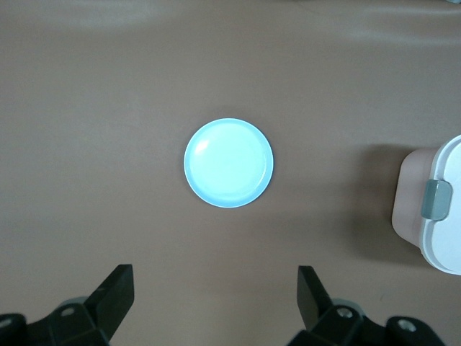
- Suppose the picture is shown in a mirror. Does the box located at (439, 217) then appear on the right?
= no
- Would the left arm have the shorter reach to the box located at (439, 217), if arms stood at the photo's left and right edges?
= no
